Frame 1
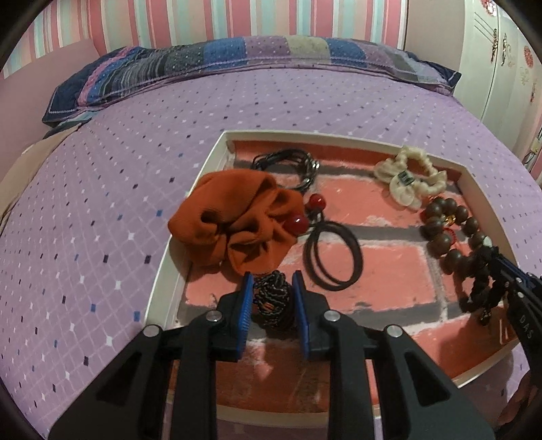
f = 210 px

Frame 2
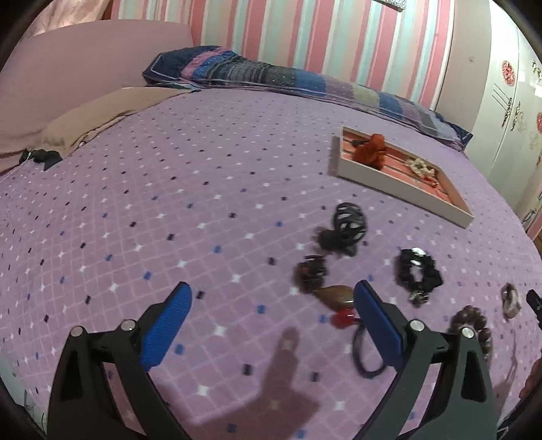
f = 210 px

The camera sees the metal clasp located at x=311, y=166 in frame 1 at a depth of 8 in.
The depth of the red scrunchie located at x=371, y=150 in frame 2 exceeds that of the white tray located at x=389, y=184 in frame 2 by 2 in.
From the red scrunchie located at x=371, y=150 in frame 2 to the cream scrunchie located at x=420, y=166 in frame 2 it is 8 in.
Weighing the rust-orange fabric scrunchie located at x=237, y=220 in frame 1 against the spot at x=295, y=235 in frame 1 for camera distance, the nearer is the rust-orange fabric scrunchie located at x=237, y=220 in frame 1.
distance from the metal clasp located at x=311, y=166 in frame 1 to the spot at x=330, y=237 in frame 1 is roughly 3 in
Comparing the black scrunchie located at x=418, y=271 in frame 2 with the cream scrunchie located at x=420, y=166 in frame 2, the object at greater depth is the cream scrunchie.
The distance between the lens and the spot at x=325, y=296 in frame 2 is 7 in.
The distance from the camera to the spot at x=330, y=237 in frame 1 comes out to 6 in.
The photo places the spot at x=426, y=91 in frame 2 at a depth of 47 in.
